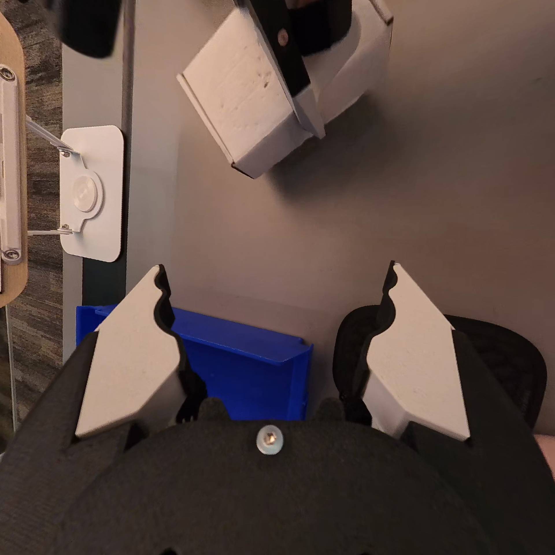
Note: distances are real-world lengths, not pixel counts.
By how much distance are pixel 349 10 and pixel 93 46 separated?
14.2cm

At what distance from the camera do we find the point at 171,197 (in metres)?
0.356

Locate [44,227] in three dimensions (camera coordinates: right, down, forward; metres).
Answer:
(-1.699, -0.361, 1.694)

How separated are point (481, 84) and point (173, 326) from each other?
392 mm

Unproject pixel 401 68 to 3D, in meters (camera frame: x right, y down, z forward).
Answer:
(0.127, -0.213, 0.237)

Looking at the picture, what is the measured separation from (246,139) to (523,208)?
0.855 ft

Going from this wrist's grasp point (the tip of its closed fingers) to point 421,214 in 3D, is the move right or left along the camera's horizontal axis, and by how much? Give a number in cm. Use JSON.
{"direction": "right", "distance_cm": 15.1}

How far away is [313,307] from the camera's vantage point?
0.963ft

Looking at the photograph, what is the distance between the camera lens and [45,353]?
1870 millimetres

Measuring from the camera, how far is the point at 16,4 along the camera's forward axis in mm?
1544

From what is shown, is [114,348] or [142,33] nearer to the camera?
[114,348]

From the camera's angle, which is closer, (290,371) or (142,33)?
(290,371)

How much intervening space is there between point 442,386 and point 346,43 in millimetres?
205

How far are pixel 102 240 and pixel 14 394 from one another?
2.930 m

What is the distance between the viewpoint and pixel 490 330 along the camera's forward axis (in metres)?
0.222

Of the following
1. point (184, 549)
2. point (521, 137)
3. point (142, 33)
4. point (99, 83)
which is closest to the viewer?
point (184, 549)

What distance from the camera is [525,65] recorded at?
205 millimetres

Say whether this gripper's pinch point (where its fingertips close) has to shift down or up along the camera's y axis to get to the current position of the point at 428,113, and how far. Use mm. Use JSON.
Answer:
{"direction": "up", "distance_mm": 150}

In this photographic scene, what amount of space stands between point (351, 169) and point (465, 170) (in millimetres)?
107

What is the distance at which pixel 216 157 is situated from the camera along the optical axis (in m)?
0.323

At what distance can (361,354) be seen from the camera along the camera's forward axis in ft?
0.252

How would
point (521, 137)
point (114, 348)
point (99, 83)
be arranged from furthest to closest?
point (99, 83) → point (521, 137) → point (114, 348)

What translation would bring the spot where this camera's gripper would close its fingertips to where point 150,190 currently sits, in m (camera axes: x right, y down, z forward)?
(-0.202, -0.125, 0.218)

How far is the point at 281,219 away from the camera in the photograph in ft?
0.979

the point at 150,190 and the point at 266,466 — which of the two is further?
the point at 150,190

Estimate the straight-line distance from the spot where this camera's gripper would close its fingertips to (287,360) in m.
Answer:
0.108

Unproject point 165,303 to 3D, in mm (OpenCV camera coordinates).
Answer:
(-47, 11, 98)
